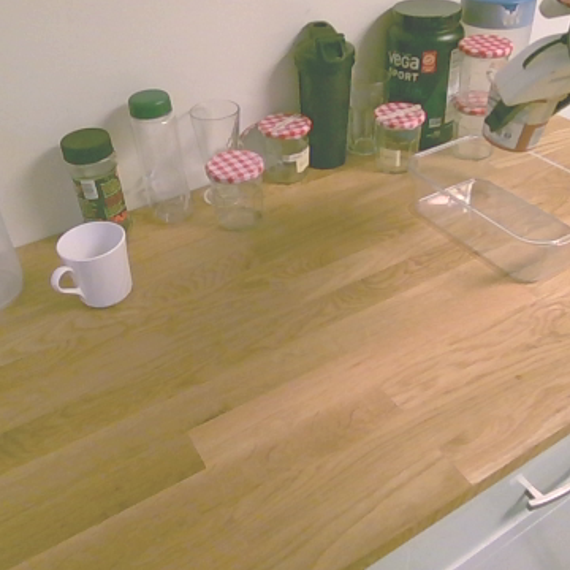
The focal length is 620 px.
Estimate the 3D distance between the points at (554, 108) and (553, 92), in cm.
10.6
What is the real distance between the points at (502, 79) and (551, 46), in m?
0.062
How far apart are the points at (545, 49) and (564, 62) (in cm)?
2.6
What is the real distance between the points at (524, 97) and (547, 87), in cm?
2.3
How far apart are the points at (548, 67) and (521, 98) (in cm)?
5.2
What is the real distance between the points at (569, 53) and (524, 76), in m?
0.121
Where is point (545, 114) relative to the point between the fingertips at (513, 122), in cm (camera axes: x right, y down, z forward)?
3.6, -0.8, -0.9
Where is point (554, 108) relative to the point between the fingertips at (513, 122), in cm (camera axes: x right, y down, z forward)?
4.0, -1.2, -2.5
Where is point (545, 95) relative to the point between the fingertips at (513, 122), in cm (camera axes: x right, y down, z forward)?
-1.0, -0.3, -12.0
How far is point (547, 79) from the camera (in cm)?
60.6
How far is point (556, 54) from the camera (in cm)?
58.5
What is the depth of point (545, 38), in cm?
58.9
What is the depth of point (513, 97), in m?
0.624
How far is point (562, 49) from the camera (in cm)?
58.4
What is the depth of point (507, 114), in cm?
71.2
